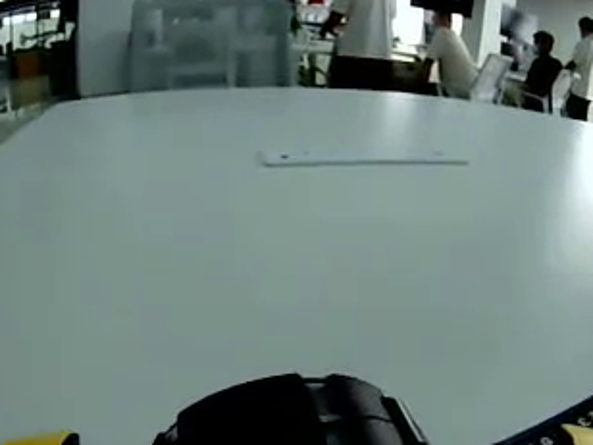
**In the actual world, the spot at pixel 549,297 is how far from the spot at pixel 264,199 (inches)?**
10.9 in

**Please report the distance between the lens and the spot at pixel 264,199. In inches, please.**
15.9 in

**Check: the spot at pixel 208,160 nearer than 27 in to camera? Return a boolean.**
True

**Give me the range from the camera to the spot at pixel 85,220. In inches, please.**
13.7 in

